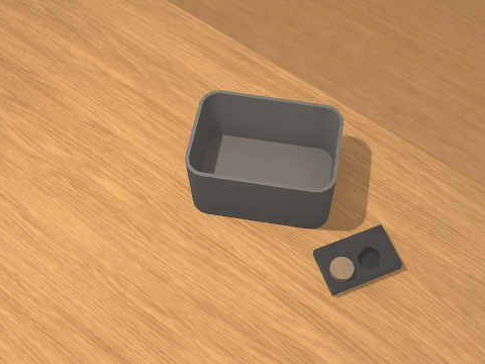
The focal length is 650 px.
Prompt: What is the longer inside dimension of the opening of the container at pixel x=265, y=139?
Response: 16 cm.

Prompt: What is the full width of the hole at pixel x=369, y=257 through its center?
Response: 3 cm.

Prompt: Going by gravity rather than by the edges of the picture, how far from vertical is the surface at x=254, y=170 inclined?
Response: 90°.

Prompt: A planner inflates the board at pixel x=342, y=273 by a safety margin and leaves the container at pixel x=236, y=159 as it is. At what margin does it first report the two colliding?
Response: 3 cm.

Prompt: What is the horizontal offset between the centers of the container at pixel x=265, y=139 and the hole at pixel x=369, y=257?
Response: 16 cm.

